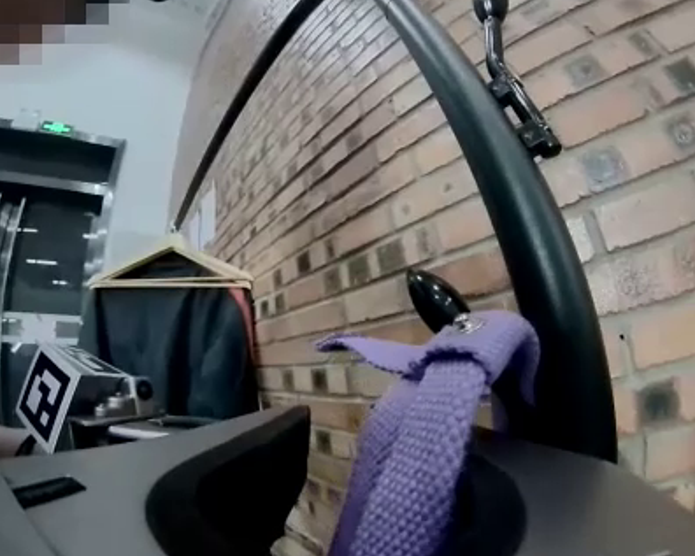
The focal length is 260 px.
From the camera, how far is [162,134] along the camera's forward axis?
2.265 m

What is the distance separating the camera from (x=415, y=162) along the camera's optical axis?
0.384 meters

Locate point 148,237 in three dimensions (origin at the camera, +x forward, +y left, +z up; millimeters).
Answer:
(1265, 1113, 225)

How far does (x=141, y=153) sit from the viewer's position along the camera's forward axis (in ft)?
6.799

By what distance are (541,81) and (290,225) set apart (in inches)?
21.32

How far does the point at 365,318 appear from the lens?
43.0 cm

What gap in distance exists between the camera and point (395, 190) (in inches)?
15.92

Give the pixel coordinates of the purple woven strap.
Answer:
[416, 423]

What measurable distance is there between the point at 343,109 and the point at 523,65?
35.7 centimetres

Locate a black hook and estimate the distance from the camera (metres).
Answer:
(439,295), 0.118 metres

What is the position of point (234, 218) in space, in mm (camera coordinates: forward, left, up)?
(878, 398, 210)

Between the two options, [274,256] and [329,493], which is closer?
[329,493]

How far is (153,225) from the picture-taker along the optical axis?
2.046 metres

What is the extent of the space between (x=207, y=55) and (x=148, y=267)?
2987 millimetres

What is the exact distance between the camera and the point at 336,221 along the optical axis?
499mm

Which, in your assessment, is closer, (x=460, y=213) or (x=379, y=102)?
(x=460, y=213)

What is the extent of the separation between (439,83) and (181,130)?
323.3 centimetres

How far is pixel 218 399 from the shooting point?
55.8cm

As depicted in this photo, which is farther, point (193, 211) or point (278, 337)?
point (193, 211)
